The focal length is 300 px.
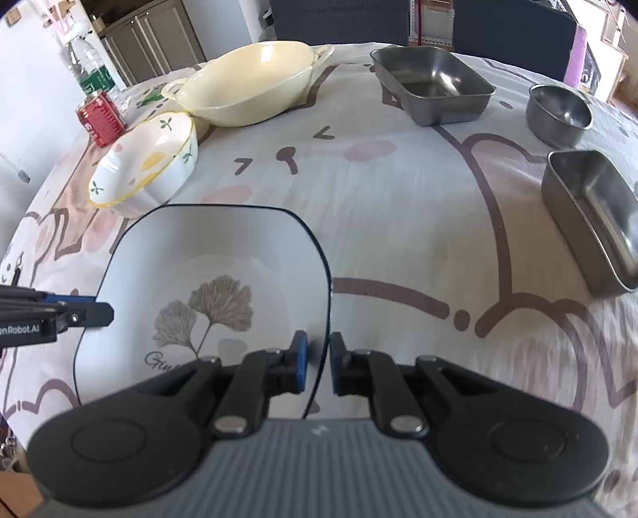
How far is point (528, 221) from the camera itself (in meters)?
0.209

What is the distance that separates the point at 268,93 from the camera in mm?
261

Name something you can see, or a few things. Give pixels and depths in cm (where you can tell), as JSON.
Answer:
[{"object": "cream bowl", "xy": [247, 80], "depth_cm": 36.1}, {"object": "round steel bowl", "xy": [558, 114]}, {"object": "smaller steel tray", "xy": [594, 218]}, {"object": "lemon-print bowl", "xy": [143, 171], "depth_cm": 30.4}, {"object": "large steel tray", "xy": [433, 81], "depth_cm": 31.3}]

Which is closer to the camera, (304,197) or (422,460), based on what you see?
(422,460)

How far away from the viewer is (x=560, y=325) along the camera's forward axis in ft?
0.546

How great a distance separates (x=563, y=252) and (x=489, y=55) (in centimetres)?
84.7

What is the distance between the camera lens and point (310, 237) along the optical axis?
0.165 m

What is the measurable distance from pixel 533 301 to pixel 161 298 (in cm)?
28.9

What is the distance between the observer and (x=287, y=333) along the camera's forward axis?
183mm

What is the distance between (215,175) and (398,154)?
7.29 inches

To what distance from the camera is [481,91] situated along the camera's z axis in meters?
0.244

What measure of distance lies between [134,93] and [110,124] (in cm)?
20.2

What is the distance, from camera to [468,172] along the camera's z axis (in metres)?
0.240

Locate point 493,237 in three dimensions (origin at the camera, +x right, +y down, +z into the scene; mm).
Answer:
(140, -27, 208)

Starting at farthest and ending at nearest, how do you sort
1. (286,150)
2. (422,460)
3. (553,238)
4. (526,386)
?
(286,150) > (553,238) > (526,386) > (422,460)

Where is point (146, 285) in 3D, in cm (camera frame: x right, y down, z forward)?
(-13.5, 1.1, 20.6)

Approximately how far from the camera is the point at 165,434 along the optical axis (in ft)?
0.159

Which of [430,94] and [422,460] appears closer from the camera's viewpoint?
[422,460]
